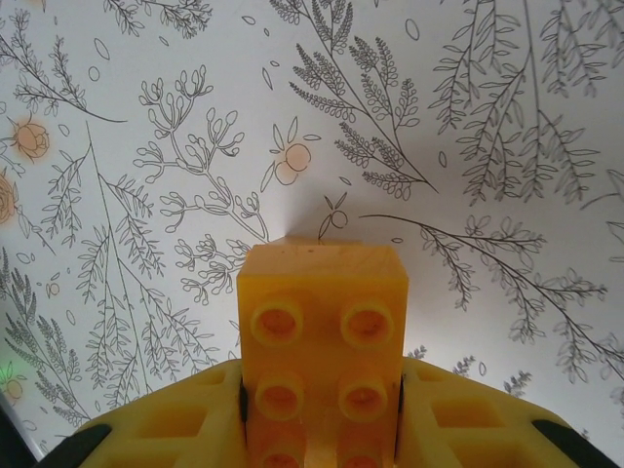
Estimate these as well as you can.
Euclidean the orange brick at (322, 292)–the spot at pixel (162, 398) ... 4 centimetres
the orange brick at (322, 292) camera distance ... 7 centimetres
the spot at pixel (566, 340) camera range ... 13 centimetres
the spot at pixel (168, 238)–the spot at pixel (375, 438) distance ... 13 centimetres
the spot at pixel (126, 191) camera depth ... 17 centimetres
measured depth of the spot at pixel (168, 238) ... 17 centimetres
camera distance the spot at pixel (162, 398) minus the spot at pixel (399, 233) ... -7 centimetres
